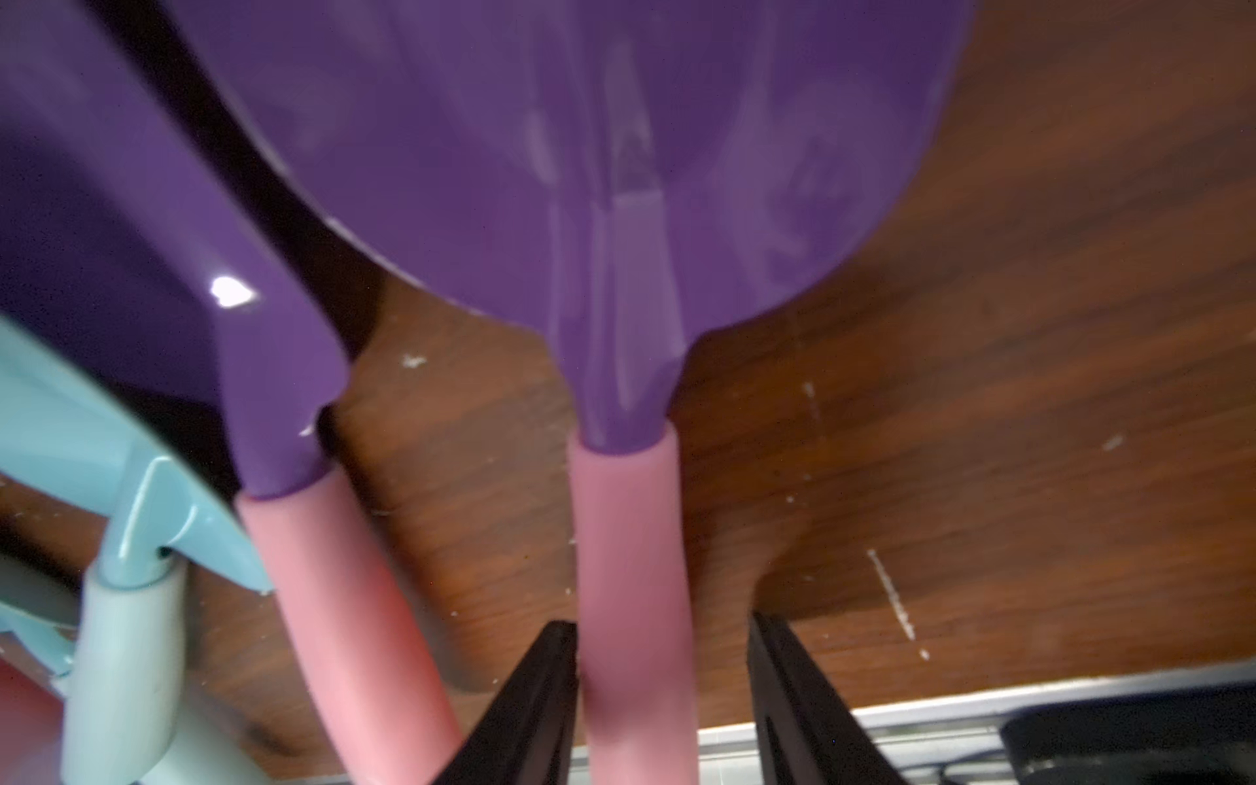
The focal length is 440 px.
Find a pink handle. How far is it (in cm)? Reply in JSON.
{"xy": [625, 488], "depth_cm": 7.2}
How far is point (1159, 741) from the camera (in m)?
0.086
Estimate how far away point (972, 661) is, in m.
0.095
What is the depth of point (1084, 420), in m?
0.067
